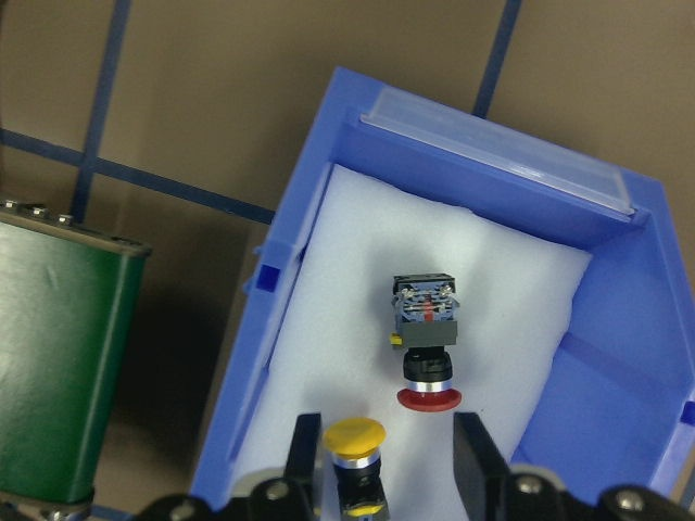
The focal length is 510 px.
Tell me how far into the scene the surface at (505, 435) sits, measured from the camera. Around 33.3 cm.
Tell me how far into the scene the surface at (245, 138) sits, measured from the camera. Around 33.1 cm.
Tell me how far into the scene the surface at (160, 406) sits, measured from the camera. Around 35.2 cm.
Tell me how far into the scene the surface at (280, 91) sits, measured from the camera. Around 32.8 cm.
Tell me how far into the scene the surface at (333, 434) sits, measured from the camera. Around 30.6 cm.
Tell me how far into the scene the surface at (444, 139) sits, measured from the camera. Around 27.1 cm.
